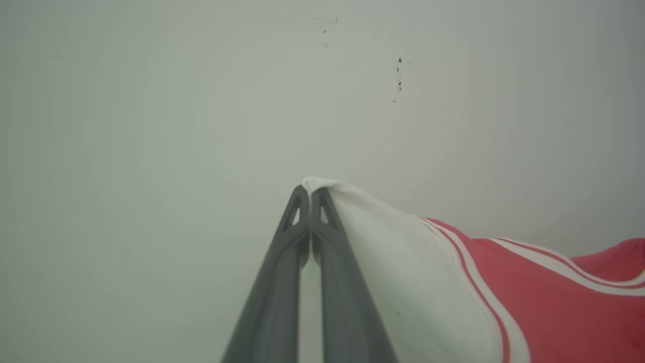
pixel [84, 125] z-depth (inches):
11.0
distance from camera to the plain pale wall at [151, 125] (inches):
11.1
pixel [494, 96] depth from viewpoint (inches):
15.8
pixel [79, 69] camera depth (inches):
12.1
